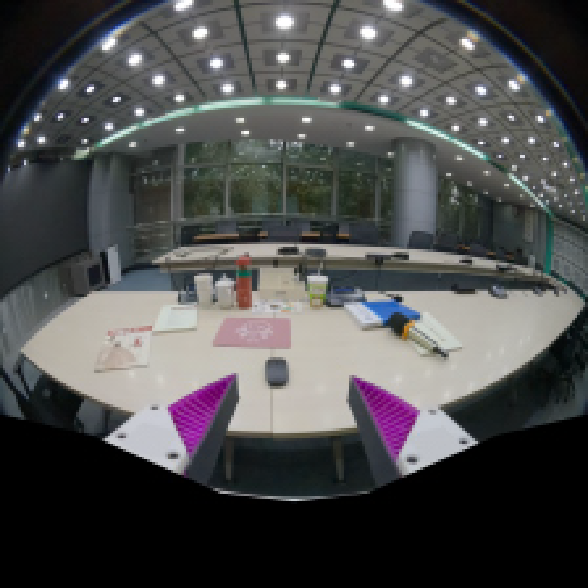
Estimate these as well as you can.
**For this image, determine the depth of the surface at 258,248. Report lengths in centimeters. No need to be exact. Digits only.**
257

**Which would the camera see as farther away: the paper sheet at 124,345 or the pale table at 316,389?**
paper sheet

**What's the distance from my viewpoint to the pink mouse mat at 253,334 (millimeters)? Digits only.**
784

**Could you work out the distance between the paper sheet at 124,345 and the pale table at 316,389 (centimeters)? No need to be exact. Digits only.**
67

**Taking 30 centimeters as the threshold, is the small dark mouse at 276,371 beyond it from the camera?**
yes

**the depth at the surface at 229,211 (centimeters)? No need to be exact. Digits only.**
522

